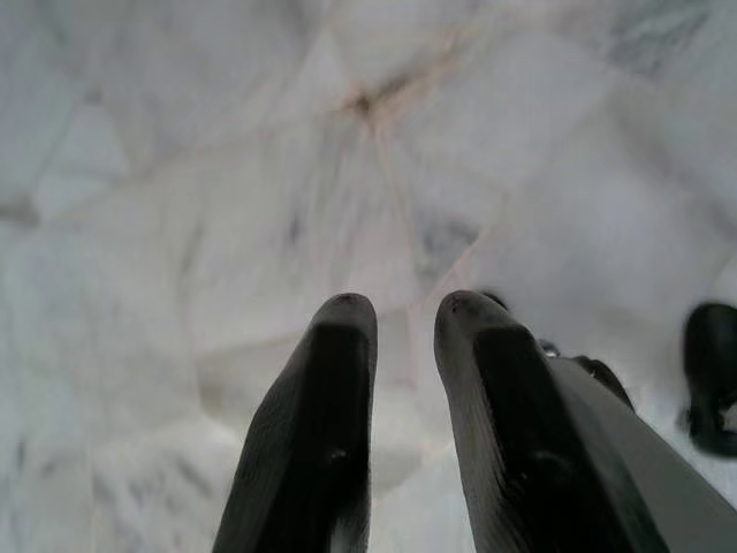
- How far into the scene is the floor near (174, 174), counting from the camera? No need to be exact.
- 0.82 metres.
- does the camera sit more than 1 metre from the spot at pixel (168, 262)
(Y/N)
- N.
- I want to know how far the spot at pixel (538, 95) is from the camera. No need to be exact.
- 0.68 metres.
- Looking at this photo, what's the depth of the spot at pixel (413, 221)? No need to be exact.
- 0.70 metres.
